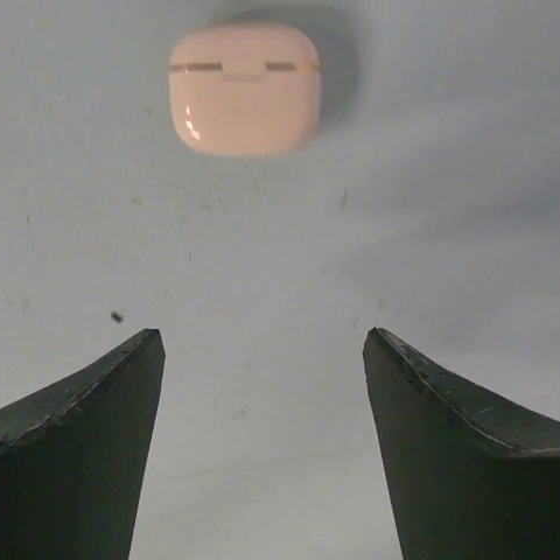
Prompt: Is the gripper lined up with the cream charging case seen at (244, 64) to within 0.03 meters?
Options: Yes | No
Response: No

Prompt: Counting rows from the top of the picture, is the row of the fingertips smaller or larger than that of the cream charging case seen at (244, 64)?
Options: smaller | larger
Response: larger

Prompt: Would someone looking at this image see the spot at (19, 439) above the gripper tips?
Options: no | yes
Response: no

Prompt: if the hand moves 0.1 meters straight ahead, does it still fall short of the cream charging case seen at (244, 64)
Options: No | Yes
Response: No

